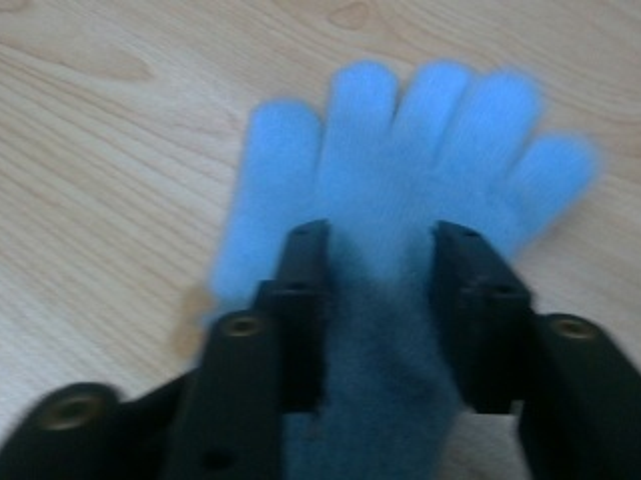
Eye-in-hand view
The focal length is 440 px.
Question: Estimate the camera's range to the spot at pixel (587,133).
a: 26.9 cm
b: 54.7 cm
c: 111.1 cm
d: 13.3 cm
Answer: d

Question: the depth at the spot at pixel (241,121)?
a: 35.2 cm
b: 8.0 cm
c: 13.1 cm
d: 21.5 cm
Answer: c

Question: how far away is the spot at pixel (523,217) from the spot at pixel (587,133)
a: 5.4 cm
b: 11.6 cm
Answer: a

Question: The spot at pixel (365,291) or the spot at pixel (319,27): which one is nearer the camera?
a: the spot at pixel (319,27)
b: the spot at pixel (365,291)
Answer: b

Question: Depth comparison between the spot at pixel (465,25) and the spot at pixel (523,217): which is farther?
a: the spot at pixel (523,217)
b: the spot at pixel (465,25)
Answer: b

Question: What is the depth value of the spot at pixel (637,281)?
a: 24.6 cm
b: 11.6 cm
Answer: b

Question: What's the 3D distance the spot at pixel (637,281) to the spot at pixel (365,291)?
a: 35.3 cm
b: 16.9 cm
c: 8.1 cm
Answer: c

